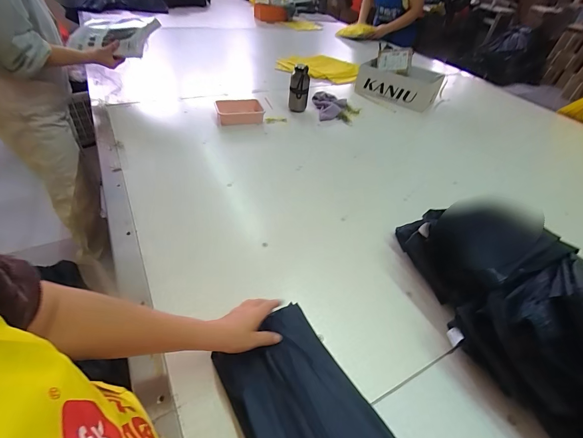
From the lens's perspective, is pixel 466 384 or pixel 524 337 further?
pixel 466 384

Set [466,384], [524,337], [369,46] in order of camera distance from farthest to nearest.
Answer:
[369,46] > [466,384] > [524,337]

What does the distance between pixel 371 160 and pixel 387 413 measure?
912mm

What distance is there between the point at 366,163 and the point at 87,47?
108.4 cm

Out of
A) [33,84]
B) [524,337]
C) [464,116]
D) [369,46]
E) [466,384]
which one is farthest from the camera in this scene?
[369,46]

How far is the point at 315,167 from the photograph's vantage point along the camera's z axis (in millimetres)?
1153

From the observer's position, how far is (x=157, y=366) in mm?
474

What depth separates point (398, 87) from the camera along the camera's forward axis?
135.1cm

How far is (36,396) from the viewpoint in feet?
0.641

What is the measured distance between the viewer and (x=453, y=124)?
51.70 inches

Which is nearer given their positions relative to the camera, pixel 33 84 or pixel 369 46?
pixel 33 84

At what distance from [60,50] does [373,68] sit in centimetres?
124.3

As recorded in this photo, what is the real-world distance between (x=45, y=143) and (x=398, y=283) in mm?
1298

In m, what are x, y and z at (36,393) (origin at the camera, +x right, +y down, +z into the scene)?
(-0.170, 0.117, 0.196)

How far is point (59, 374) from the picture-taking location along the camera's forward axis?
0.226 meters

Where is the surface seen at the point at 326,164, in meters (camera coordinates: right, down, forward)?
(0.137, -0.213, 1.150)

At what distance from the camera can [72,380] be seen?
0.237 m

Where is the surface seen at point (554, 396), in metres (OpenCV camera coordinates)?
(0.371, 0.251, 0.415)

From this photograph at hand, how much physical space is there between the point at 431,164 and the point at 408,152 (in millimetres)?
106

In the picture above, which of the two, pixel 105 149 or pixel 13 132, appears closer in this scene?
pixel 105 149

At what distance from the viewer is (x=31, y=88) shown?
1.011 meters

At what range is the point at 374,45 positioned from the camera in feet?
7.694

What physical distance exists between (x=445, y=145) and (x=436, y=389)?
3.474ft
